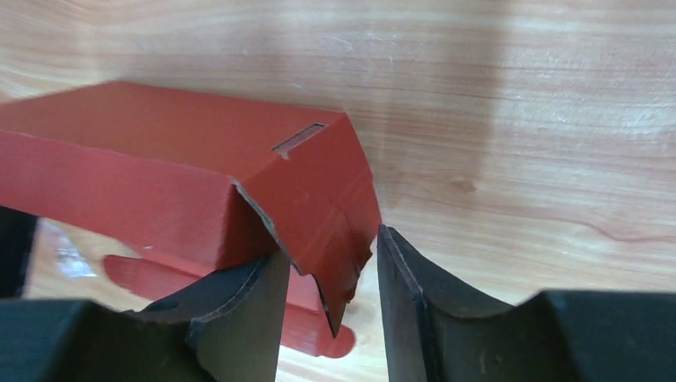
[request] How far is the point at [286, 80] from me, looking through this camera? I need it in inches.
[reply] 6.4 inches
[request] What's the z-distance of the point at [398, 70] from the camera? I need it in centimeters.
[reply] 14.7 centimeters
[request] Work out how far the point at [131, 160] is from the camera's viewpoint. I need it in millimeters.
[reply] 101 millimeters
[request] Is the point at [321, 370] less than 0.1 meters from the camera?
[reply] No
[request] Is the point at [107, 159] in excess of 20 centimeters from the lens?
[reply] No
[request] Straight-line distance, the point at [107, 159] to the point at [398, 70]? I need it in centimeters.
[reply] 10.5 centimeters
